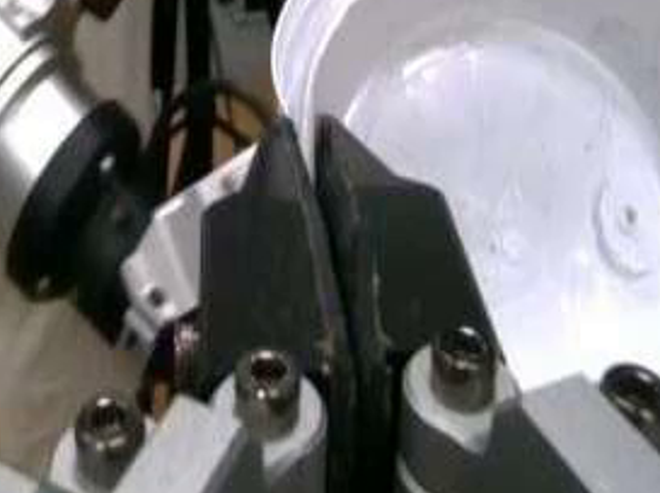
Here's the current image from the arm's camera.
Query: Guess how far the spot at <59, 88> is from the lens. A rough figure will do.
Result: around 0.30 m
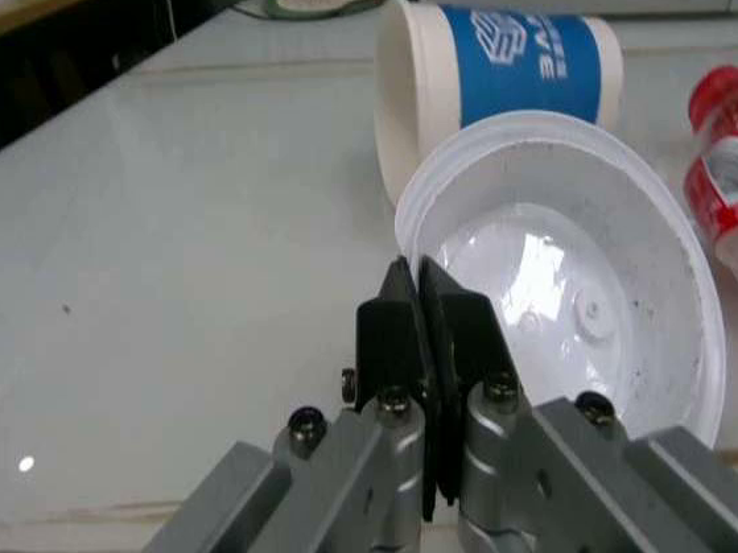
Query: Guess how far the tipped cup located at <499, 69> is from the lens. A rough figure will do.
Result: around 0.20 m
